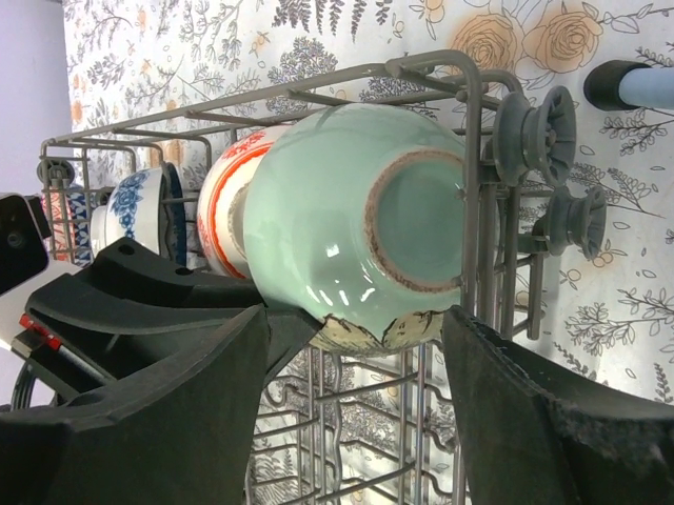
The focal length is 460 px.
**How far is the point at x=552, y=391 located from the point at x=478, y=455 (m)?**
0.037 m.

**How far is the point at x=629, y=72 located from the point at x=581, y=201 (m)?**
0.050 m.

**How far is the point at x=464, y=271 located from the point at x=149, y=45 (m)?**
0.443 m.

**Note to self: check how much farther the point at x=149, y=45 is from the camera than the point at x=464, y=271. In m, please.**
0.311 m.

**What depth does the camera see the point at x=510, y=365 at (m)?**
0.089 m.

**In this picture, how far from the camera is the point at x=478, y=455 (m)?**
0.102 m.

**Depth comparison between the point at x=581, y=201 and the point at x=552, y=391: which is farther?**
The point at x=581, y=201.

